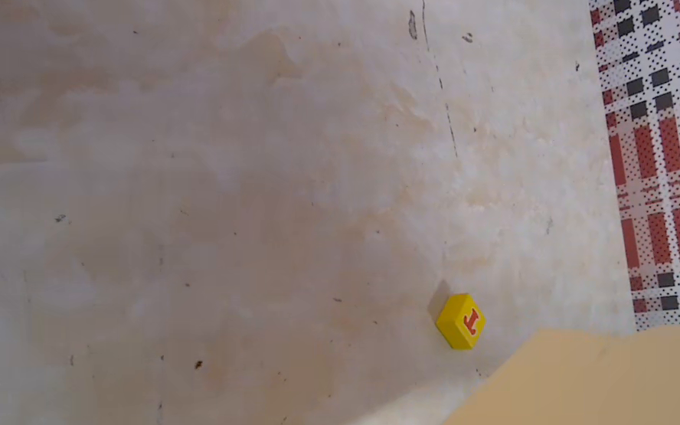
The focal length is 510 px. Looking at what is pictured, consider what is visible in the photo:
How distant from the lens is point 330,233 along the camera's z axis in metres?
0.334

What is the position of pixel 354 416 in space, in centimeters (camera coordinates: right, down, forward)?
(1.0, 12.0, 31.7)

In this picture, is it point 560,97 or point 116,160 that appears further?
point 560,97

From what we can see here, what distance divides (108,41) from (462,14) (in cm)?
31.3

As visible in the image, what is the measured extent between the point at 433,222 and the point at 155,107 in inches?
8.13

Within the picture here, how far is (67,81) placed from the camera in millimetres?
259

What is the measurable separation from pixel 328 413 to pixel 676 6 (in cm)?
67.6

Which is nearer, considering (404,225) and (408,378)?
(408,378)

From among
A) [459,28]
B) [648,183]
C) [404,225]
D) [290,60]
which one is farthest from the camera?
[648,183]

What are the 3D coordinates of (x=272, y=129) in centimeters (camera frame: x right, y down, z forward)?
(-3.6, -4.4, 32.3)

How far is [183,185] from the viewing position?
281 mm

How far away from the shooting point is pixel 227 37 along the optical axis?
316mm

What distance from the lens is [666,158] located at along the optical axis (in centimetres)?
66.0

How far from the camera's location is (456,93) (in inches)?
17.70

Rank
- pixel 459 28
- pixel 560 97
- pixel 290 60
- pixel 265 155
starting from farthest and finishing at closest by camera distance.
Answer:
pixel 560 97
pixel 459 28
pixel 290 60
pixel 265 155

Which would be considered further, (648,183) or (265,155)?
(648,183)

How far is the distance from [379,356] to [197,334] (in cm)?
12.3

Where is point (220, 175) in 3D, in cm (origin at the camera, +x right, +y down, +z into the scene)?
(-6.1, -1.6, 29.5)

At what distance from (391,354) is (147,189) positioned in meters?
0.178

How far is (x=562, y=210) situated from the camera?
54.1 cm

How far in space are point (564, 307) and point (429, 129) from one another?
24.2 cm

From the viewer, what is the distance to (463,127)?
447 mm

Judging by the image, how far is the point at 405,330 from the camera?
358 mm
